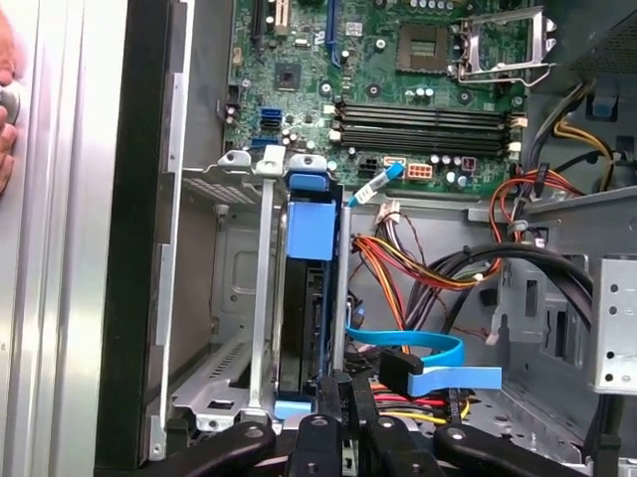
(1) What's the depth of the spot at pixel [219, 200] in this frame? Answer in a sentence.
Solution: From the lens, the spot at pixel [219, 200] is about 30.9 cm away.
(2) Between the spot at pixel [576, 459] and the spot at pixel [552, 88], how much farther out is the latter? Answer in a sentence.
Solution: Depth-wise, the spot at pixel [552, 88] exceeds the spot at pixel [576, 459] by 14.5 cm.
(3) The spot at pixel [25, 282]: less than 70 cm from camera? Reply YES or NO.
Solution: YES
